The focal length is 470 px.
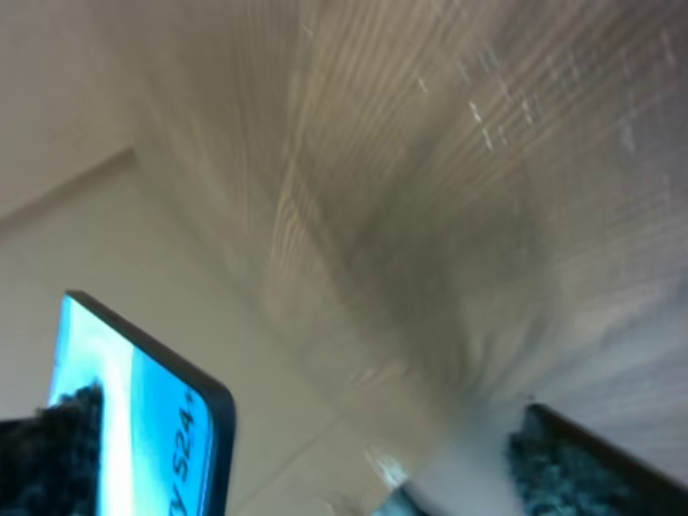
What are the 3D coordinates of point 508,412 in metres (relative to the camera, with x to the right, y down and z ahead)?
(0.102, 0.096, 0.296)

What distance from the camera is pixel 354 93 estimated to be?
207 mm

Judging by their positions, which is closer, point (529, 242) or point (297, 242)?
point (529, 242)

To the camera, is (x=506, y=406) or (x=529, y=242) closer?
(x=529, y=242)

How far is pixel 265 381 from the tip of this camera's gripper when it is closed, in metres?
0.74

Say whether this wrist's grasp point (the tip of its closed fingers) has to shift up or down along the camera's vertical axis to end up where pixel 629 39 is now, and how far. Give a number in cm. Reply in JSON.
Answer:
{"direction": "up", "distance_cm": 8.6}

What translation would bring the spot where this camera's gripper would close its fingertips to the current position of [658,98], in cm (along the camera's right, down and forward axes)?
(8.3, -7.3, 2.2)

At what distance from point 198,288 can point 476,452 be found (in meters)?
0.58

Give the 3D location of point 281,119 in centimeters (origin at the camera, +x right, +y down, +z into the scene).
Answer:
(-3.8, -8.3, 27.8)

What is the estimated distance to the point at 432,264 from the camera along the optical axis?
0.826 feet

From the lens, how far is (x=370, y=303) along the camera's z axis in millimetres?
361

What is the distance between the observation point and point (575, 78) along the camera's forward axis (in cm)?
12.9

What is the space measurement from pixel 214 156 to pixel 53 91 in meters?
0.35

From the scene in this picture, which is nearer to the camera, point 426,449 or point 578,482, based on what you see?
point 578,482

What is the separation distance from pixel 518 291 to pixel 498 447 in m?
0.19

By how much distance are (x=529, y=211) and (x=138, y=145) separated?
718 mm

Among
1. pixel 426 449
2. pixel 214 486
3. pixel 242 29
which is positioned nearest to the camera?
pixel 214 486

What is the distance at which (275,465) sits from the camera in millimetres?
765

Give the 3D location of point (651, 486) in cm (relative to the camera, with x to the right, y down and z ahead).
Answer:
(4.1, 3.0, 6.4)

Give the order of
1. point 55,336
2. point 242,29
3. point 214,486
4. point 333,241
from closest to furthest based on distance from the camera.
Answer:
point 214,486, point 242,29, point 333,241, point 55,336

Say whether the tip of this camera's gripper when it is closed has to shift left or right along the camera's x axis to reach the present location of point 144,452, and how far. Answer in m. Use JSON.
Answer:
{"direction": "left", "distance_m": 0.054}

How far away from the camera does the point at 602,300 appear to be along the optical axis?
0.569ft

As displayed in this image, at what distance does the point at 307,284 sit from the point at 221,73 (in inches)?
8.93

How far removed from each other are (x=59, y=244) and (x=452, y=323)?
783 mm

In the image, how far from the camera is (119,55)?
473 millimetres

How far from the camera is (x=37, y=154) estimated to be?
68.5cm

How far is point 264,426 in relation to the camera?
0.78m
